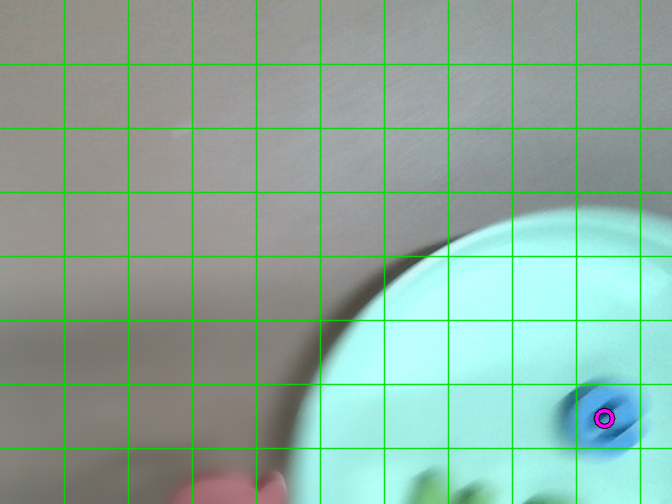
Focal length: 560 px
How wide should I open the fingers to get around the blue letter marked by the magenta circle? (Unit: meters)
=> 0.032 m
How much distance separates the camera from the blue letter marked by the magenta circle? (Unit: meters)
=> 0.225 m
